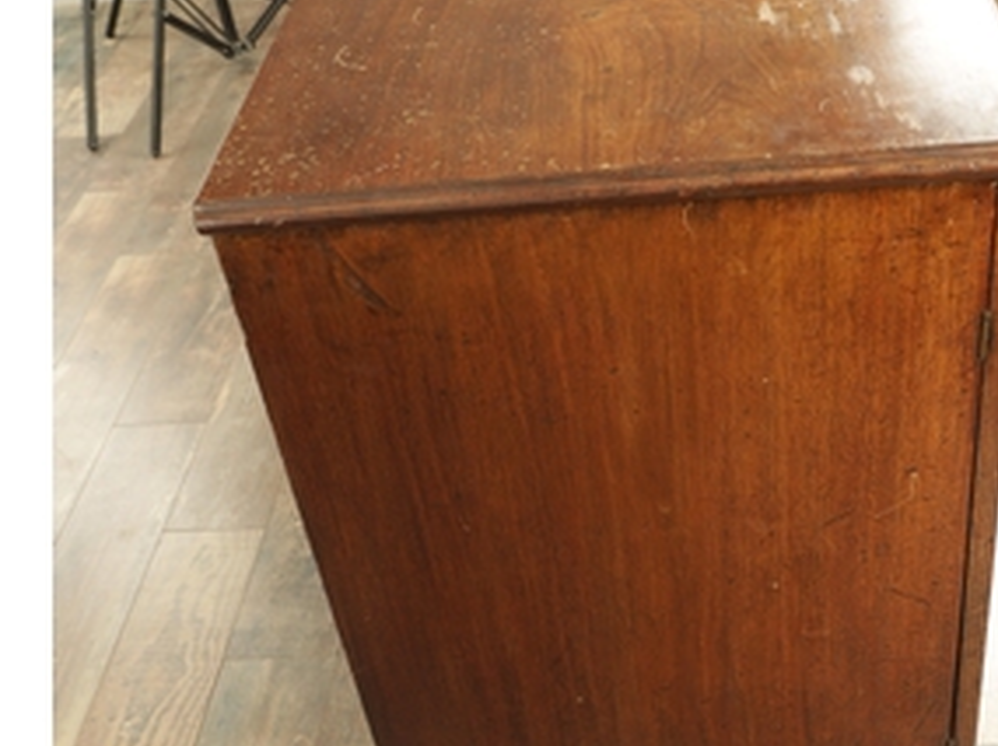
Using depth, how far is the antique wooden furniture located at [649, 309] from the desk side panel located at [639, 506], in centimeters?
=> 20.9 centimeters.
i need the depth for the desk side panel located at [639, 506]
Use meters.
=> 2.076 meters.
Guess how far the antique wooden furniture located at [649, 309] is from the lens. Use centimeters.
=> 194.8 centimeters.
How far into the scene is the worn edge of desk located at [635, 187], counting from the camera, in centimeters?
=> 186.7 centimeters.
